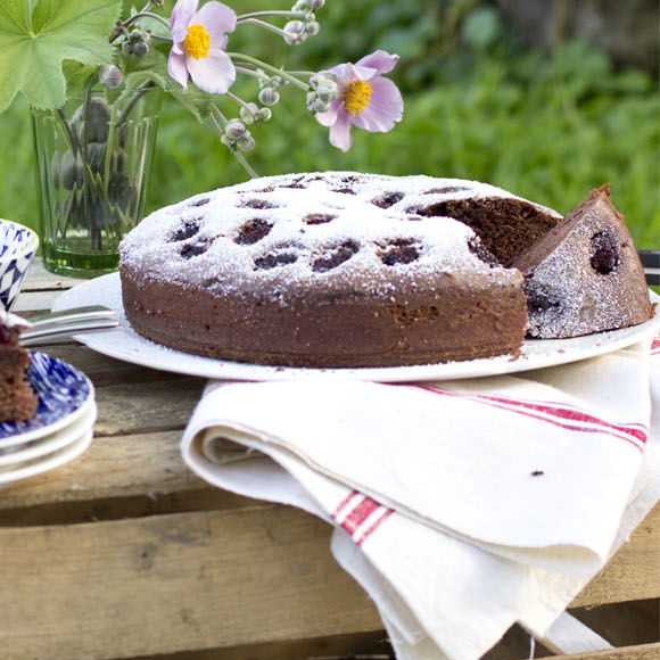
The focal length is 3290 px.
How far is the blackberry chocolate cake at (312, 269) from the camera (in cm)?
176.9
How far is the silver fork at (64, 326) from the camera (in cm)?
185.0
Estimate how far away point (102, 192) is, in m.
1.996
